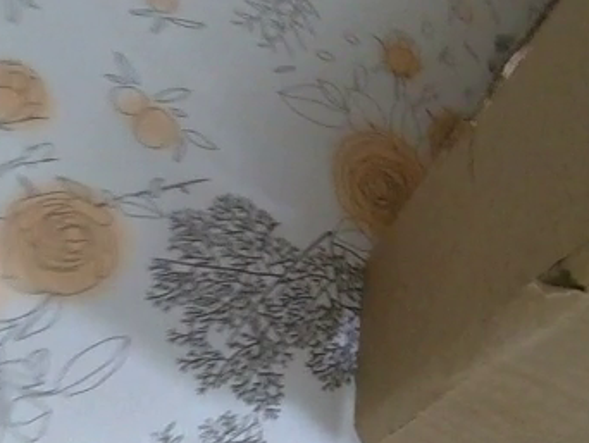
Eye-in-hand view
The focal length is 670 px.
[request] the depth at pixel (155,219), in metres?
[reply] 0.172 m
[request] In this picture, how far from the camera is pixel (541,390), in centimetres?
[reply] 11.7 cm
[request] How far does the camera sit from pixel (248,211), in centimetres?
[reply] 18.9 cm
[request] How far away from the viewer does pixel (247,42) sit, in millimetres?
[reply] 210 mm
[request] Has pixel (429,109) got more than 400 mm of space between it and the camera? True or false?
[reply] false
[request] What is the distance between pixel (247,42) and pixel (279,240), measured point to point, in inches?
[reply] 2.5 in
